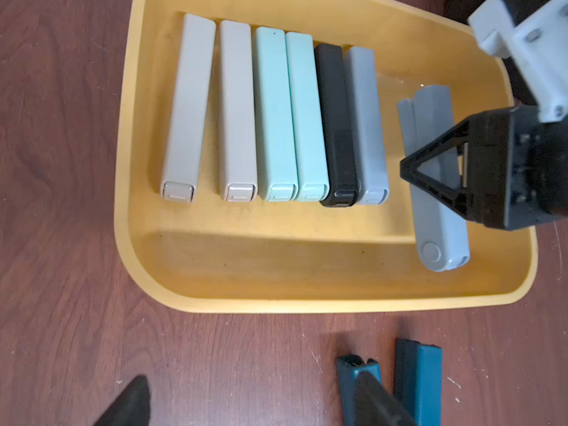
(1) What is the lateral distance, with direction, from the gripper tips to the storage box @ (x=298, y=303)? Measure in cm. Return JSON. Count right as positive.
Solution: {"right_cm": 2.6}
